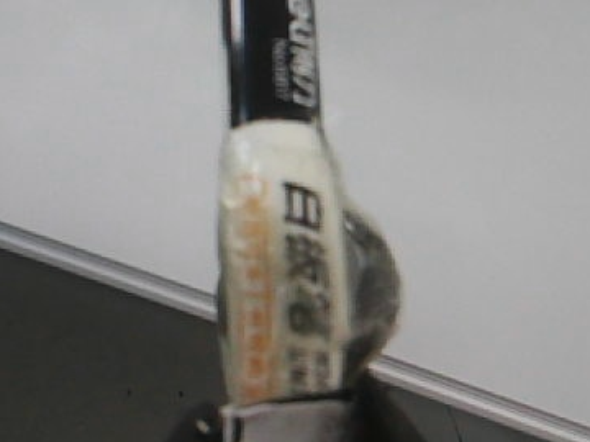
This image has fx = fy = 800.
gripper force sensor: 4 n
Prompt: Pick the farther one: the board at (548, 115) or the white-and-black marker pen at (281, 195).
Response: board

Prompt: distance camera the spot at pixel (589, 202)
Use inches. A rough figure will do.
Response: 13

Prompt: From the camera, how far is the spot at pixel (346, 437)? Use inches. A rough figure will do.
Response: 4

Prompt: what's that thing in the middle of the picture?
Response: a wrapped marker pen

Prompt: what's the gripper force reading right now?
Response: 4 n

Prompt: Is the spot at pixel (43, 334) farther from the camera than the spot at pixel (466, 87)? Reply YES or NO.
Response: YES

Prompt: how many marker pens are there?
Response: just one

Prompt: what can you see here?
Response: a black and white marker pen in clear wrapping, a white board with a metallic edge, a dark grey area below it, and part of the gripper.

